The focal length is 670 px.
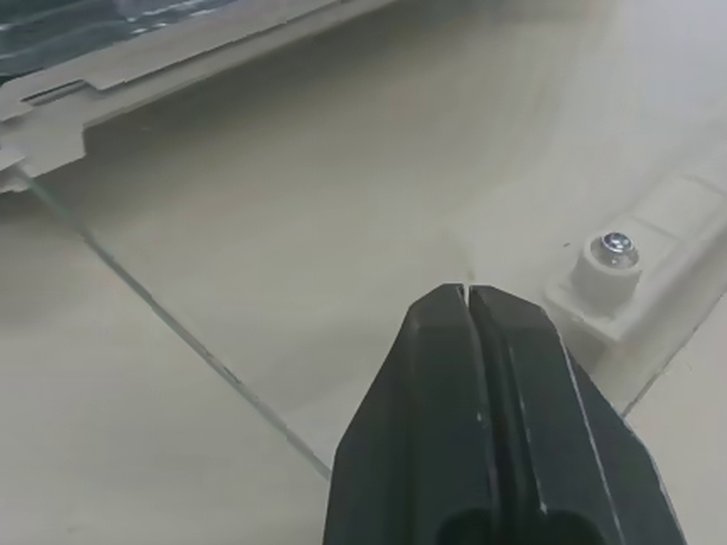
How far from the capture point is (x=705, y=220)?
0.157m

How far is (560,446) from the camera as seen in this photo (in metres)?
0.061

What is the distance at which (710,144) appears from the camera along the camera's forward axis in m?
0.205

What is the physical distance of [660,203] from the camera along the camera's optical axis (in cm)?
16.1

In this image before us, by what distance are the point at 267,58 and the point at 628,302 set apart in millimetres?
159

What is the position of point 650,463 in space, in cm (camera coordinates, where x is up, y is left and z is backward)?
(-1.8, -2.8, -6.2)

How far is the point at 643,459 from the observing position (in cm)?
6.2

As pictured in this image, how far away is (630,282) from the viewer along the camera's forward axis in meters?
0.130

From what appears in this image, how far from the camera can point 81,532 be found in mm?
127

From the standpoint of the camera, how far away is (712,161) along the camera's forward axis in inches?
7.12

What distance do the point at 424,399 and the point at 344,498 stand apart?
1.2 cm

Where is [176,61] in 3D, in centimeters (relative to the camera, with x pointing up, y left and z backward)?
(5.7, 5.0, -18.2)

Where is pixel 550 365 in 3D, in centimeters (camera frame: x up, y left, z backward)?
(-1.0, -2.0, -7.0)

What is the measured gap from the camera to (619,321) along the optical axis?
0.431 ft
